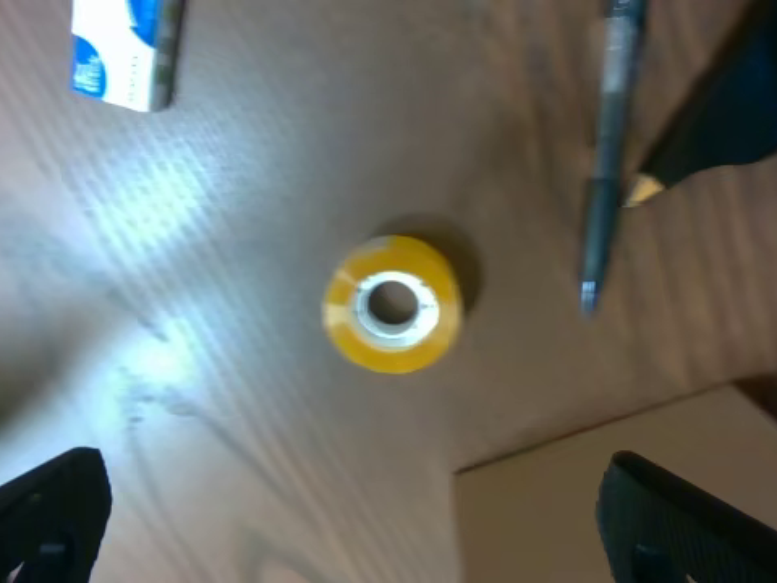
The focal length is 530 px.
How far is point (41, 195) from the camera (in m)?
0.231
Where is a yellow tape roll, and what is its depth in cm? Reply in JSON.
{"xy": [386, 347], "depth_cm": 22.2}
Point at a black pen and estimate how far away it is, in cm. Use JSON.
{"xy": [620, 73], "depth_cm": 18.6}
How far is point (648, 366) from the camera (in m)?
0.231
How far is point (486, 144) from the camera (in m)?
0.205
